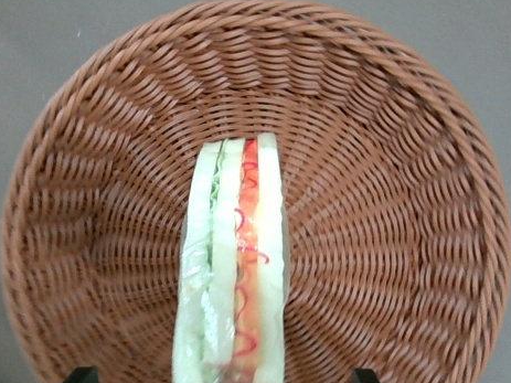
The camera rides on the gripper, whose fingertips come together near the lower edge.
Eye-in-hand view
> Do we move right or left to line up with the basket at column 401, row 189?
Right
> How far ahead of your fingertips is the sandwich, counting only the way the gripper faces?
0.047m
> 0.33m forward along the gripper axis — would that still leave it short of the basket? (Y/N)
N
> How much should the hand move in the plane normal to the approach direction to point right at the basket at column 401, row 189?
Right 0.106m, up 0.064m
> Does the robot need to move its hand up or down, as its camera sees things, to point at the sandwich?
Up
